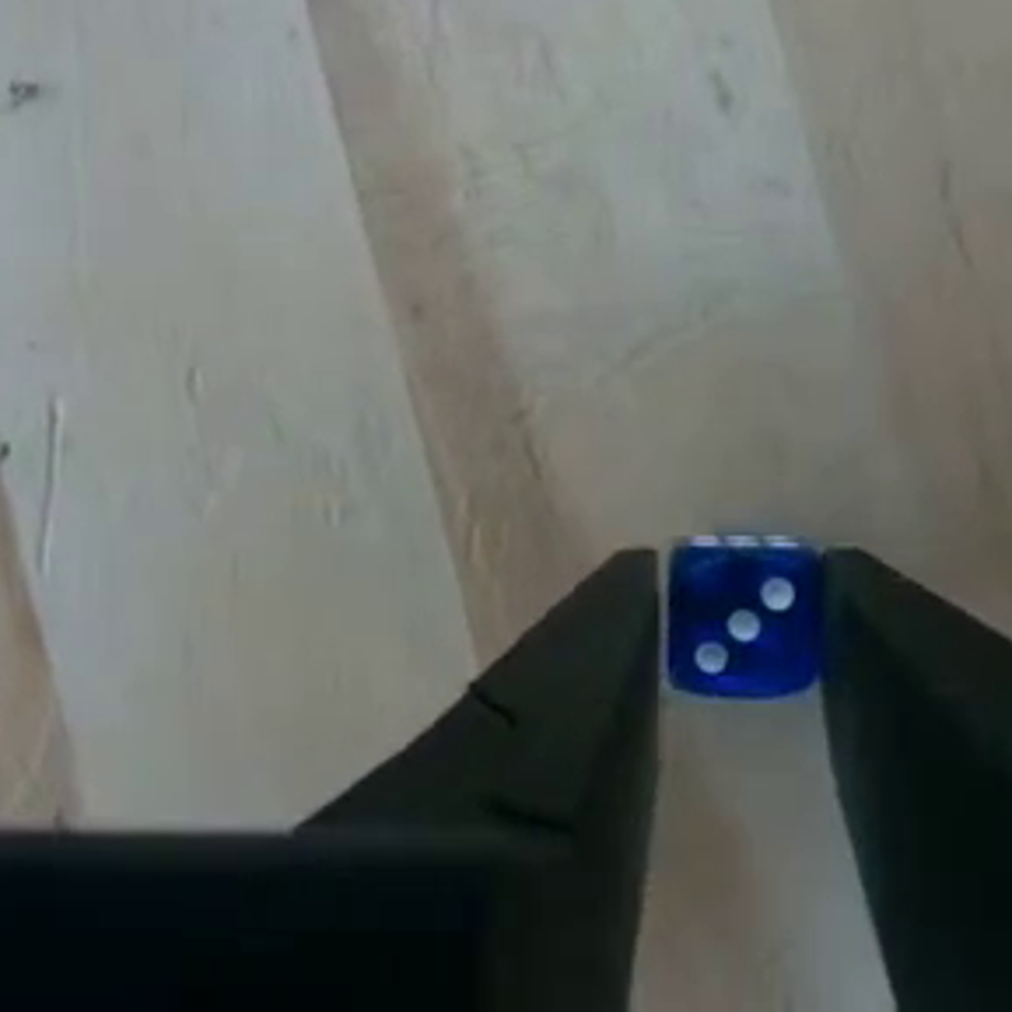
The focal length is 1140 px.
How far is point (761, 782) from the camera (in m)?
0.115
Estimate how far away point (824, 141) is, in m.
0.115
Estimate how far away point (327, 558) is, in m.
0.116
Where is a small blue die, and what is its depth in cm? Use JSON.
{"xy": [744, 576], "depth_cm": 10.5}
